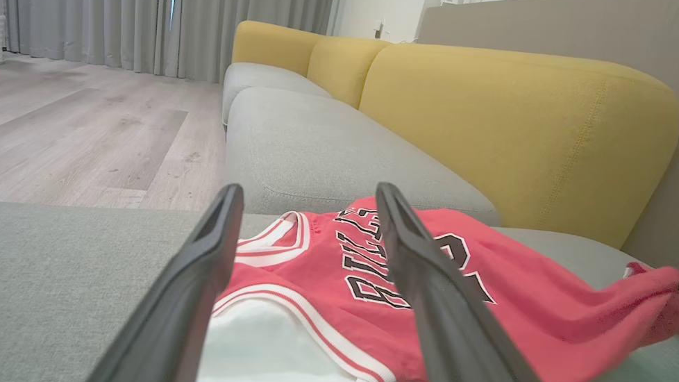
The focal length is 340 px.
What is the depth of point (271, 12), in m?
3.316
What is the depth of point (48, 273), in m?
0.259
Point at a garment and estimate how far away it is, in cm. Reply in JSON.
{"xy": [311, 264], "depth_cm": 29.4}
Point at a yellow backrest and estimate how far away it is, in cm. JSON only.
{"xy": [548, 126], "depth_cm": 70.4}
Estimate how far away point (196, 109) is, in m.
2.299
